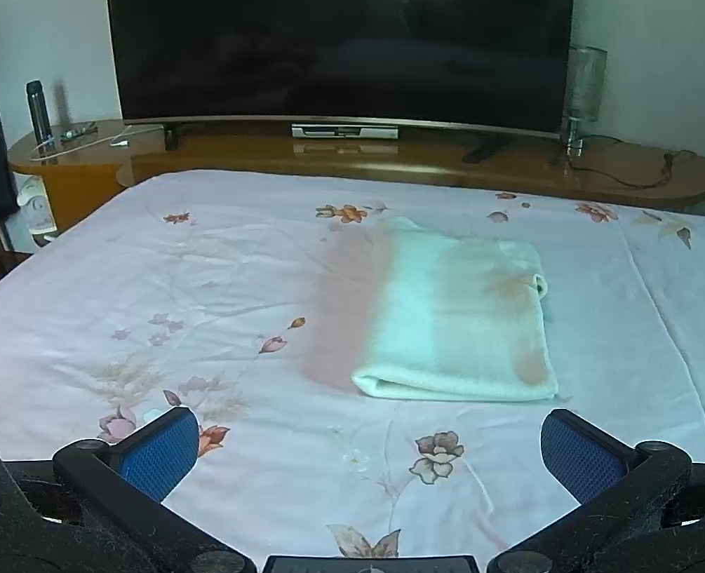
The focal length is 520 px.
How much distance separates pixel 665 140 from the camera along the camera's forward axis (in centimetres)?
131.1

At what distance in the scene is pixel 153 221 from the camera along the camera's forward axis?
73.4cm

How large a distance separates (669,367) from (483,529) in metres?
0.275

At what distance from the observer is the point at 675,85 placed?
4.008 feet

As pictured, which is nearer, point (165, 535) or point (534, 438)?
point (165, 535)

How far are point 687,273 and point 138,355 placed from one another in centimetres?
68.6

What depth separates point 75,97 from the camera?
1.673 m

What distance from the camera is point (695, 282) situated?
23.19 inches

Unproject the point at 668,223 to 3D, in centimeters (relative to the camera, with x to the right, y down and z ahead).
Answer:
(51.3, -10.3, 73.7)

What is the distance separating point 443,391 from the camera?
0.449 metres

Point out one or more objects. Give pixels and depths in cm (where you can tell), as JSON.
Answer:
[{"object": "glass lamp", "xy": [583, 94]}, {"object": "large curved TV", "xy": [344, 6], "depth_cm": 111.5}, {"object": "pink floral bedsheet", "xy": [162, 294], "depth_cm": 58.2}, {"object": "small white garment", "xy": [460, 322], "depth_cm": 52.2}, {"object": "wooden stand", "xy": [372, 157], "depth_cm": 123.9}]

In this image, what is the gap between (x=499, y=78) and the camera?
3.722ft

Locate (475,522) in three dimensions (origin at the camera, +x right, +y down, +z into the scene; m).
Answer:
(0.087, 0.169, 0.342)

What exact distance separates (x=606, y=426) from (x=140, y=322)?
47.4 cm

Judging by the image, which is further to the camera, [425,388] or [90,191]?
[90,191]

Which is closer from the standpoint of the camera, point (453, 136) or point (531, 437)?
point (531, 437)

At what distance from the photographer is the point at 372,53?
116.7cm

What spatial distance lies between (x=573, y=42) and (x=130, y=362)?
4.434 feet
